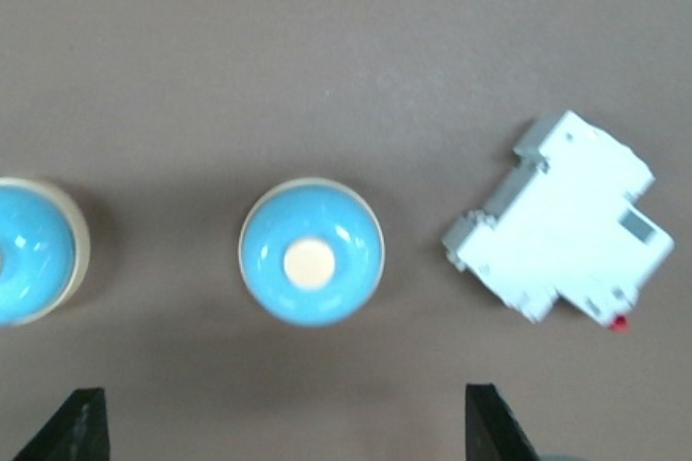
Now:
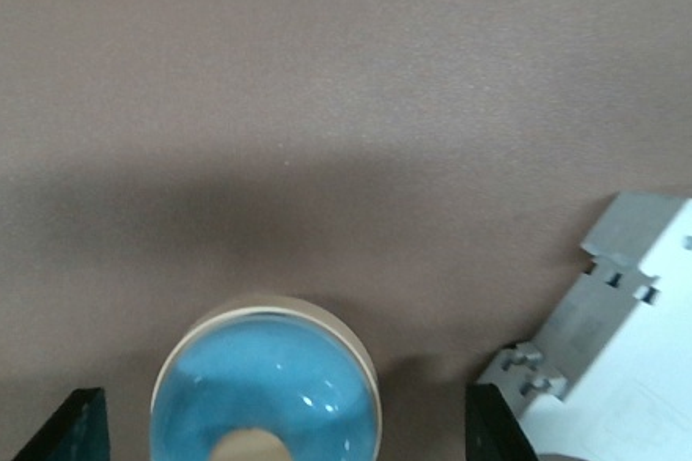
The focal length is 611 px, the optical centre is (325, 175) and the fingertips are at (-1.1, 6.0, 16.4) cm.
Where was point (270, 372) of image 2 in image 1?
[321, 212]
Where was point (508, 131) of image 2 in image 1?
[470, 76]
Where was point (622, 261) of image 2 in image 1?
[532, 151]
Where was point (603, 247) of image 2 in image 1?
[523, 147]
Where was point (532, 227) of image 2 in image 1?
[483, 137]
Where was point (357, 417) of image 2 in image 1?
[371, 240]
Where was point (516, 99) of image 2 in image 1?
[475, 55]
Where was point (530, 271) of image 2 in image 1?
[481, 165]
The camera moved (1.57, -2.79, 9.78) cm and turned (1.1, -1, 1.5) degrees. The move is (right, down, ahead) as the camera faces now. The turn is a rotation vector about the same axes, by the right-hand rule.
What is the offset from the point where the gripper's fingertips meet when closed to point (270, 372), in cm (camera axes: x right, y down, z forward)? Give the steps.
Same point in image 1: (321, 212)
Lens distortion: small
With the camera's turn undone = (321, 212) rotated by (-1.1, 1, -1.5) degrees = (333, 224)
Shift in y = 224 - 372 = -148 px
Pixels from centre = 224 - 175 = 49 px
Depth = (focal length × move down - pixels from centre × move ahead) / shift = (611 × (-2.79) - 49 × 9.78) / (-148) = (-1704.69 - 479.22) / (-148) = -2183.91 / (-148) = 14.8 cm
Right of the camera = (x - centre x) × depth / focal length = (270 - 325) × 14.8 / 611 = -1.3 cm
Down from the camera = (y - centre y) × depth / focal length = (372 - 175) × 14.8 / 611 = 4.8 cm
Offset = (right, down, depth) - fingertips = (-1.3, 4.8, 14.8) - (-1.1, 6.0, 16.4) = (-0.2, -1.2, -1.6) cm
Between the fingers? maybe
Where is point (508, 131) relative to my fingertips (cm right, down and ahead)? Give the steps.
Same point in image 1: (470, 76)
Lens distortion: small
With the camera's turn undone = (470, 76) rotated by (-1.1, 1, -1.5) degrees = (478, 84)
Shift in y = 84 - 131 = -47 px
Pixels from centre = 84 - 175 = -91 px
Depth = (focal length × move down - pixels from centre × move ahead) / shift = (611 × (-2.79) - (-91) × 9.78) / (-47) = (-1704.69 - (-889.98)) / (-47) = -814.71 / (-47) = 17.3 cm
Right of the camera = (x - centre x) × depth / focal length = (508 - 325) × 17.3 / 611 = 5.2 cm
Down from the camera = (y - centre y) × depth / focal length = (131 - 175) × 17.3 / 611 = -1.2 cm
Offset = (right, down, depth) - fingertips = (5.2, -1.2, 17.3) - (-1.1, 6.0, 16.4) = (6.3, -7.2, 0.9) cm
Between the fingers? no
